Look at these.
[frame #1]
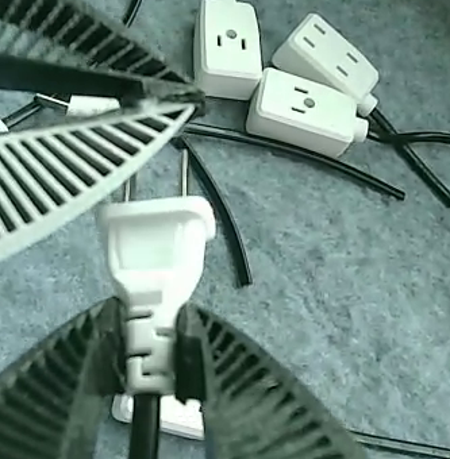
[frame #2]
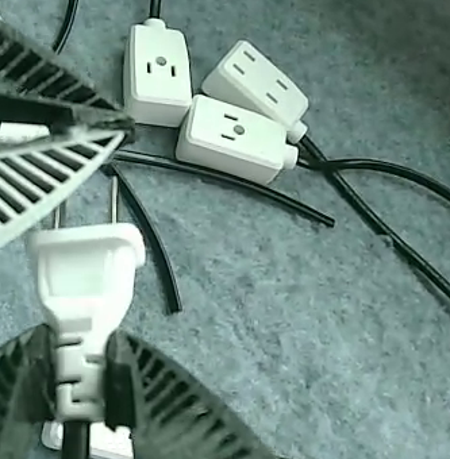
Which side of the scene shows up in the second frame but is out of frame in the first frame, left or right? right
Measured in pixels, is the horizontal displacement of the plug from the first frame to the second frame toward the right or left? left
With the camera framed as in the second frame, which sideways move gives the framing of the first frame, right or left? left
